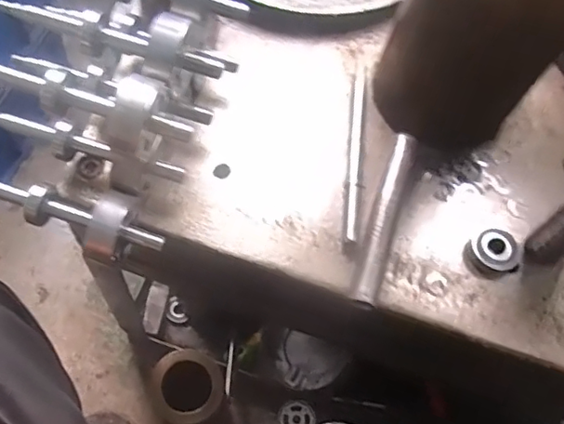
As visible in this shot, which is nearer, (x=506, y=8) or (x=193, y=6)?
(x=506, y=8)

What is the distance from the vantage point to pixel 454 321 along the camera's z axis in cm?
41.5

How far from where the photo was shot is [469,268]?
0.433m

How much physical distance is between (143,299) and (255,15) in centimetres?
45.7

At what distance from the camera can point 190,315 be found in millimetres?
823

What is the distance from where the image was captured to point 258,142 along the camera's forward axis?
0.466m

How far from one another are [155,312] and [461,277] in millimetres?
485

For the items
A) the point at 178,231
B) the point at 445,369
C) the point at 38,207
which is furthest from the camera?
the point at 445,369

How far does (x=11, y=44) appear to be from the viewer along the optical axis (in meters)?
0.777

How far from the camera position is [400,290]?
1.371 feet

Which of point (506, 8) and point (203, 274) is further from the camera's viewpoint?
point (203, 274)

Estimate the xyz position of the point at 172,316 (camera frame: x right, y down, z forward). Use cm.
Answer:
(-16.1, 15.3, 81.0)

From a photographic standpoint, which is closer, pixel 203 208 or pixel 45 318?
pixel 203 208

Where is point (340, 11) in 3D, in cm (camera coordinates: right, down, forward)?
(4.8, -17.0, 50.4)

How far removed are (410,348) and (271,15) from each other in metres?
0.479

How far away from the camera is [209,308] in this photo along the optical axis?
81.2 centimetres

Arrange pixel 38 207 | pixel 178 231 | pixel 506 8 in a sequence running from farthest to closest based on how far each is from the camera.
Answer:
pixel 178 231 > pixel 38 207 > pixel 506 8

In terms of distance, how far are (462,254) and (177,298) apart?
0.485 meters

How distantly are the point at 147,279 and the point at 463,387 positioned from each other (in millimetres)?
458

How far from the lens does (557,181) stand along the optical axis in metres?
0.474

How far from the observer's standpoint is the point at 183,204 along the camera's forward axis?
0.426 m

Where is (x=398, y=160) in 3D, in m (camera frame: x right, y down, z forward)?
(0.086, -0.038, 0.445)

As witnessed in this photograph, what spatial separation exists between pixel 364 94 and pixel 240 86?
0.102m
